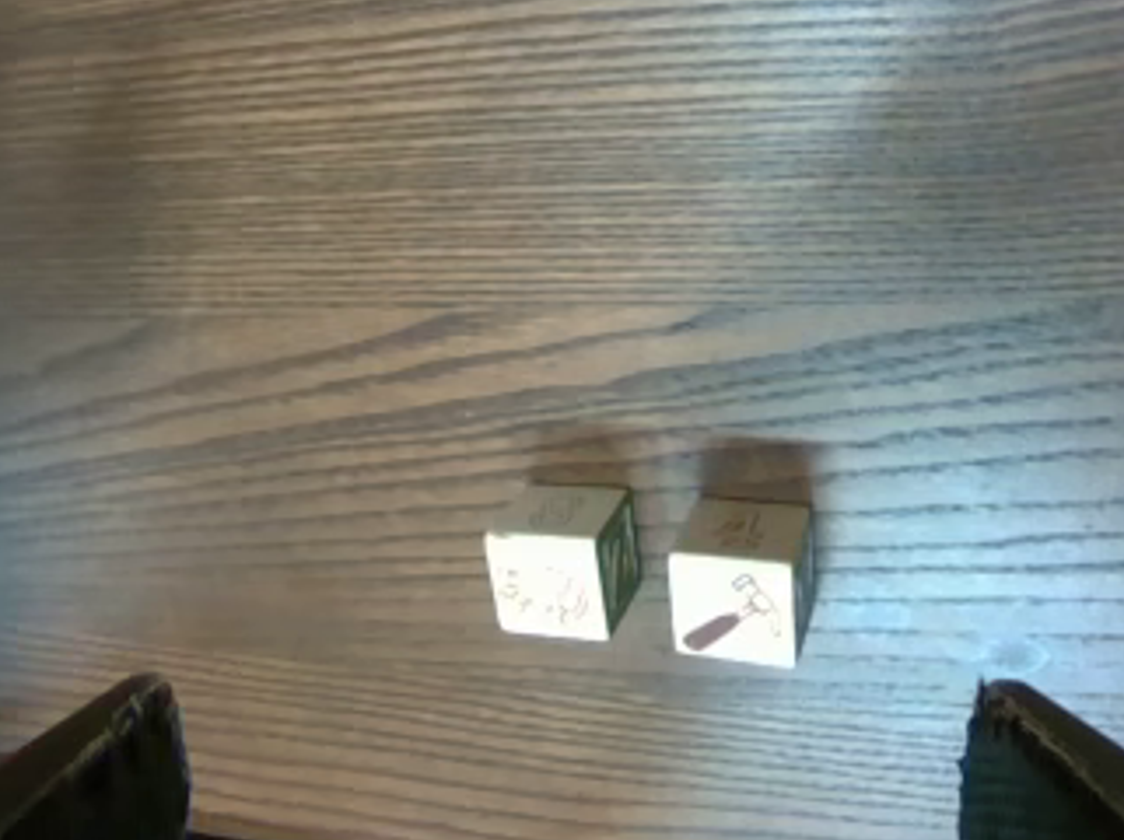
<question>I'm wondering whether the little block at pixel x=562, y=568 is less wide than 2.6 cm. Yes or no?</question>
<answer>No.</answer>
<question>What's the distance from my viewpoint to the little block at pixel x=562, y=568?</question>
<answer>Around 287 mm.</answer>
